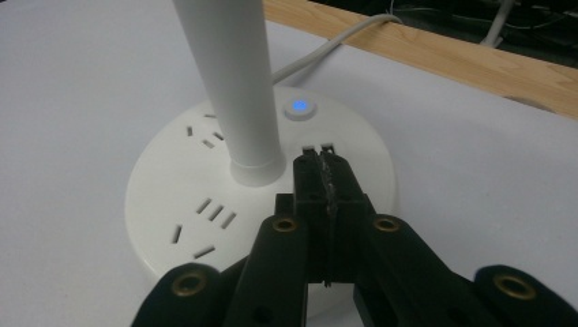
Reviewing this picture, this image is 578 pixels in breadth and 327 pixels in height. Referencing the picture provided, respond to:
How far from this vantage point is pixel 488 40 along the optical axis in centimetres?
133.9

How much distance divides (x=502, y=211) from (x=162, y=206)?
154 millimetres

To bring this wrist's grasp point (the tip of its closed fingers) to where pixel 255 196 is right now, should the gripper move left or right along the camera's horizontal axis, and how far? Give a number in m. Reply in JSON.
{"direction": "left", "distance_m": 0.022}

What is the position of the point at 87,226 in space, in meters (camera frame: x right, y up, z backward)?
(-0.102, -0.032, -0.149)

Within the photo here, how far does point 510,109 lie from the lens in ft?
0.61

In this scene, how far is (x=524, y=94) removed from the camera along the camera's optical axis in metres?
0.23

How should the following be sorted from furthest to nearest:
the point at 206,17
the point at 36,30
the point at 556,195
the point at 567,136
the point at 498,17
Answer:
the point at 498,17
the point at 36,30
the point at 567,136
the point at 556,195
the point at 206,17

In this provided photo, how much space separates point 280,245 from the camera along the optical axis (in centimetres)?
6.4

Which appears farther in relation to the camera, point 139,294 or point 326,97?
point 326,97

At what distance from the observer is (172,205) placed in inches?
4.68

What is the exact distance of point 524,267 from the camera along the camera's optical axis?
4.86 inches

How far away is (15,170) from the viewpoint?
0.584 feet

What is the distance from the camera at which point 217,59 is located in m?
0.08

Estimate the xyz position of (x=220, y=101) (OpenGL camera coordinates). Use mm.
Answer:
(-21, 19, -93)

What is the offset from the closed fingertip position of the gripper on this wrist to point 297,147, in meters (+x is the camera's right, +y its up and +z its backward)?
(-0.005, 0.013, -0.021)

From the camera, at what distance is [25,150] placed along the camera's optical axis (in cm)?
18.9

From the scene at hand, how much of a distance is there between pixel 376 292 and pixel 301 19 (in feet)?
1.05

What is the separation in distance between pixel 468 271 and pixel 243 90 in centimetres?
11.5

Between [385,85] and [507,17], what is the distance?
1.54m

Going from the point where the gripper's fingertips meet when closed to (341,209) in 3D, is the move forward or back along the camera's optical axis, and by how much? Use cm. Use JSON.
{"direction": "back", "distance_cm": 3.8}

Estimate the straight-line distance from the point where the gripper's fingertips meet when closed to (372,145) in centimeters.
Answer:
3.8

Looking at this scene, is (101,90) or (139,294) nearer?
(139,294)

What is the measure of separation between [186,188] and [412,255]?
9.3cm

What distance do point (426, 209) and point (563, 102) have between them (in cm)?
16.8

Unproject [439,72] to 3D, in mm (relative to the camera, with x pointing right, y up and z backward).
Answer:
(128, 77, -250)

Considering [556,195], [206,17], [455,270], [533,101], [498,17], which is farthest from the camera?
[498,17]

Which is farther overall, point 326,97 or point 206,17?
point 326,97
